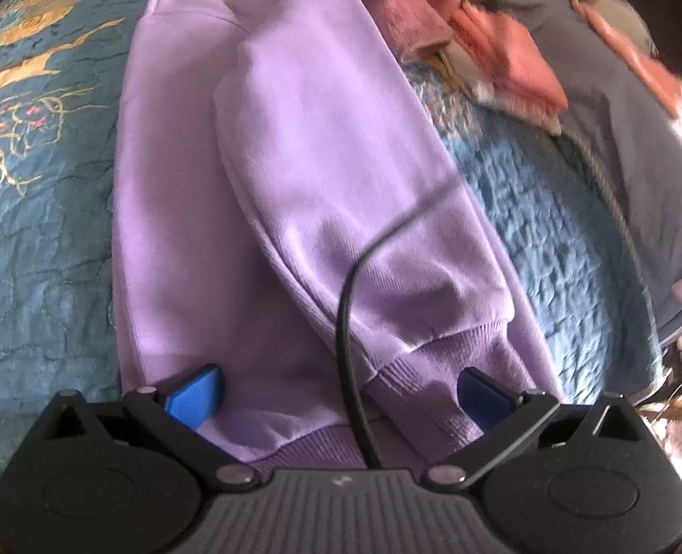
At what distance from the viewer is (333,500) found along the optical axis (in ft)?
0.176

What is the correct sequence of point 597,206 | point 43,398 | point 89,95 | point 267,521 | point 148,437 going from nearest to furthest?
point 267,521, point 148,437, point 43,398, point 89,95, point 597,206

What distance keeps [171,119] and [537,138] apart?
0.419 m

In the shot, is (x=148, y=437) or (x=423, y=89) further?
(x=423, y=89)

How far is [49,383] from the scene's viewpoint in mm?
123

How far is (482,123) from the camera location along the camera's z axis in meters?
0.337

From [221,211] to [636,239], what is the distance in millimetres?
500

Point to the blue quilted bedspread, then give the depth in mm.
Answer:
[40,255], 142 mm

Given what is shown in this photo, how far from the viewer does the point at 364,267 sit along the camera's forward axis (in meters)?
0.149

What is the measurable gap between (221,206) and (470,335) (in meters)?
0.123

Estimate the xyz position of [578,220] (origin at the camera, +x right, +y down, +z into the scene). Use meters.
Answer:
(0.265, -0.063, 0.335)

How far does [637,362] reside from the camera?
0.281 m

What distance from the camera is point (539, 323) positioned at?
24.9cm

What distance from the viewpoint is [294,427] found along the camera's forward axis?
12.9cm

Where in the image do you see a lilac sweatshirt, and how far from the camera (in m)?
(307, 182), 0.151 m

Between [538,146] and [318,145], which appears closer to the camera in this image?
[318,145]

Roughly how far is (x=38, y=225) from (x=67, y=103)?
104mm

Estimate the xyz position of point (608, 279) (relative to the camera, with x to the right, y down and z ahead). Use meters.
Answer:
(0.291, 0.001, 0.313)

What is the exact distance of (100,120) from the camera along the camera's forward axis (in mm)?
184

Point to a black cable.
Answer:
[343, 333]
